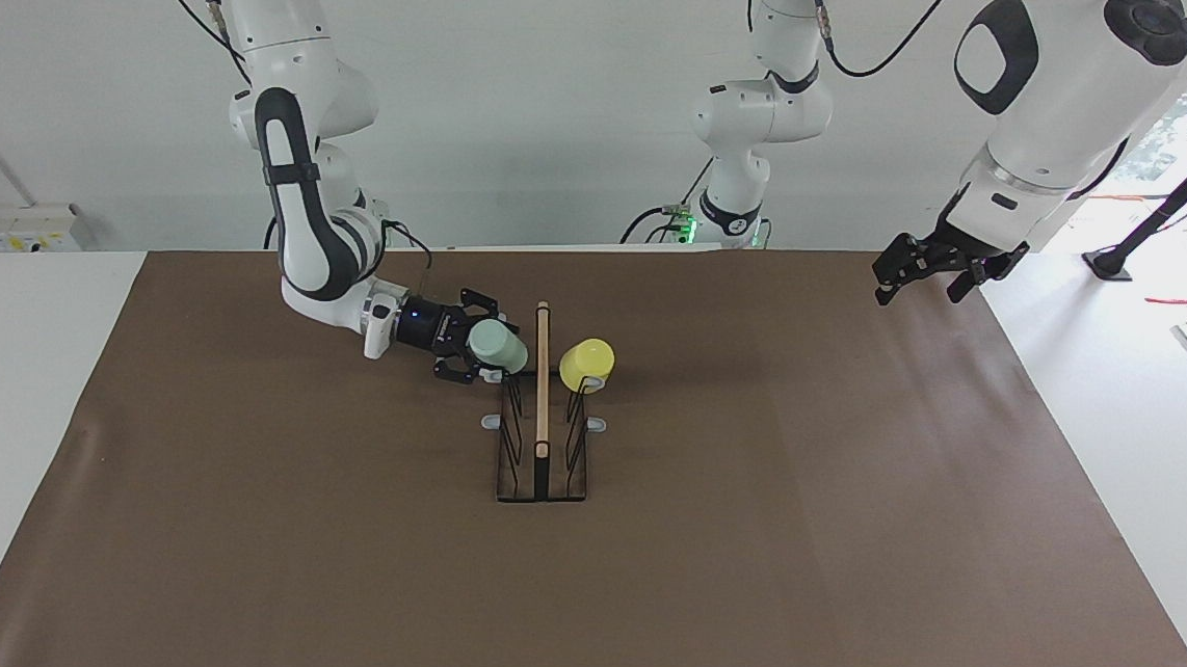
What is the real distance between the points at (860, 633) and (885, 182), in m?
1.551
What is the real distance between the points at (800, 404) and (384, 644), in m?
0.733
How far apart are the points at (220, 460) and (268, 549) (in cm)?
17.4
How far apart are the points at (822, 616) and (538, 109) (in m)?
1.369
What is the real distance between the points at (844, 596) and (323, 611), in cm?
70.2
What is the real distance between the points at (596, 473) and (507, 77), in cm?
111.3
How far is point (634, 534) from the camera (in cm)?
91.8
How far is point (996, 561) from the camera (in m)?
0.906
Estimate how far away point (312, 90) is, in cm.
77.8
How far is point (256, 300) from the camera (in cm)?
115.4
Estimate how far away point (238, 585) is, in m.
0.866
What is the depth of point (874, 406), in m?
1.051
